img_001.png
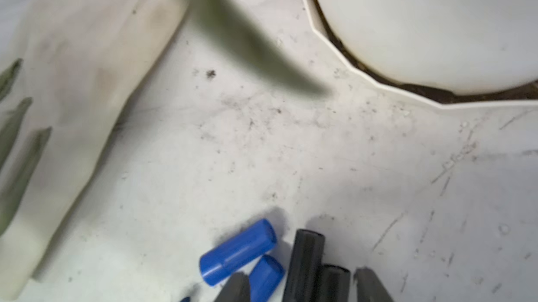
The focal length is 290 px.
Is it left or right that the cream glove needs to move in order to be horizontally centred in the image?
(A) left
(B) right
(B) right
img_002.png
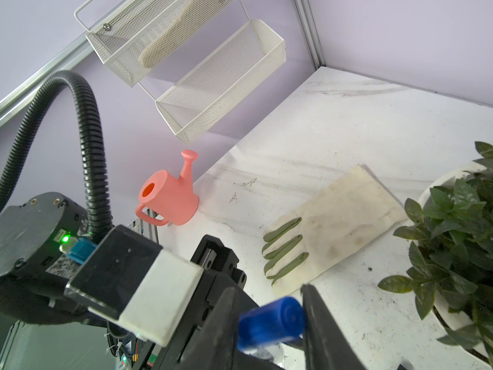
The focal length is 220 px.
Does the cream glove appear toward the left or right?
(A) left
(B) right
(B) right
